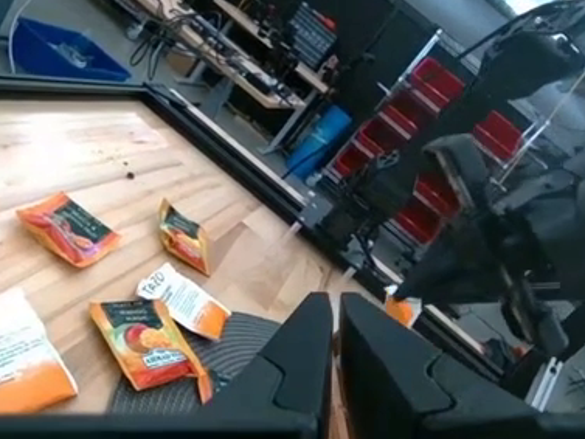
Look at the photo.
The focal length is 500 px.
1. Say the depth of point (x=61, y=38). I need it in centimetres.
I'd estimate 295.8 centimetres.
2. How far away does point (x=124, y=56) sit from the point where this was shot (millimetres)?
3637 millimetres, roughly.
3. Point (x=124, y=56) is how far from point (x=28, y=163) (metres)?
They're about 3.524 metres apart.
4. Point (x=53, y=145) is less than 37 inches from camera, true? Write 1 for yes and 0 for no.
1
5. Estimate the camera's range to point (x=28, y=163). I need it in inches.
It's roughly 17.4 inches from the lens.
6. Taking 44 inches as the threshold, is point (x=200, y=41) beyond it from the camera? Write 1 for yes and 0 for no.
1
